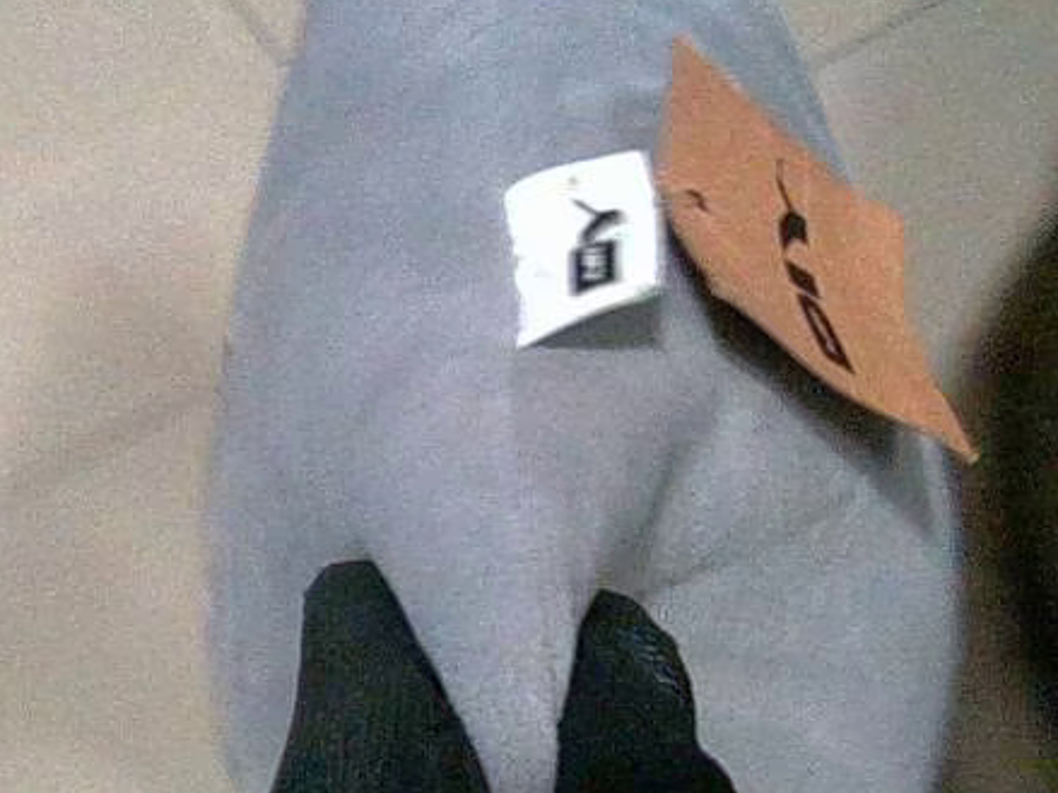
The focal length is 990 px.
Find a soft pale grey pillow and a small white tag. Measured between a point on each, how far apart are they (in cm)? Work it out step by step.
Soft pale grey pillow: pixel (651, 456), depth ≈ 9.8 cm
Small white tag: pixel (586, 215), depth ≈ 10.7 cm
Offset across the image ≈ 2.7 cm
Depth offset = 10.7 - 9.8 = 0.9 cm
Distance = √(offset across the image² + depth offset²) = √(2.7² + 0.9²) = 2.8 cm
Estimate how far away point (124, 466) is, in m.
0.598
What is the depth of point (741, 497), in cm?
11.5
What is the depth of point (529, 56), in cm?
12.6
